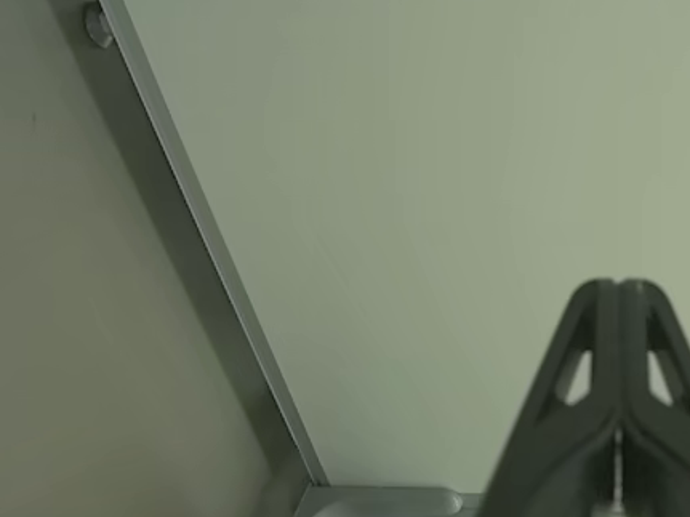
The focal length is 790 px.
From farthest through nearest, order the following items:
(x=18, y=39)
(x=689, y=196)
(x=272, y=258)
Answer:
(x=272, y=258)
(x=18, y=39)
(x=689, y=196)

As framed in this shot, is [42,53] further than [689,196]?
Yes

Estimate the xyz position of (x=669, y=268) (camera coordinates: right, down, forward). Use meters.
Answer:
(0.275, 0.008, 0.629)

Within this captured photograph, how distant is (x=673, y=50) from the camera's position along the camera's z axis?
524 mm

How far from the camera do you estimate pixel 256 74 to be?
0.66m

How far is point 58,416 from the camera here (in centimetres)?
71.5

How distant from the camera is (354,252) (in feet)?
2.42

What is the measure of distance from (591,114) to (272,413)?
1.916ft

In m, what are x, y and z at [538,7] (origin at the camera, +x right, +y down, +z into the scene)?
(0.135, -0.182, 0.546)

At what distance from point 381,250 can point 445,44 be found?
210mm

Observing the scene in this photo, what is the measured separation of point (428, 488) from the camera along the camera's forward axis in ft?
3.00

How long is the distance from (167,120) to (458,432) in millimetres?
416

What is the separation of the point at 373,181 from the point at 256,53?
134mm

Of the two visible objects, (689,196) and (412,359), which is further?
(412,359)

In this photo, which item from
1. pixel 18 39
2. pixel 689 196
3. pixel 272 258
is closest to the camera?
pixel 689 196

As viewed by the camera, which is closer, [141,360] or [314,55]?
[314,55]

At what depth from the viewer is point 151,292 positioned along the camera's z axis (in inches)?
32.36

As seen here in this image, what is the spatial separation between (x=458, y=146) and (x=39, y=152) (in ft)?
1.08

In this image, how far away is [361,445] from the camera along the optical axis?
2.955ft

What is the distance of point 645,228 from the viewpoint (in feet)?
2.03

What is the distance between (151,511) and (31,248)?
0.907 feet

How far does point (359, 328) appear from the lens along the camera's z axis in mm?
793

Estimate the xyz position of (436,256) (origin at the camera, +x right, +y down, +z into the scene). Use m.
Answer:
(0.082, -0.002, 0.710)
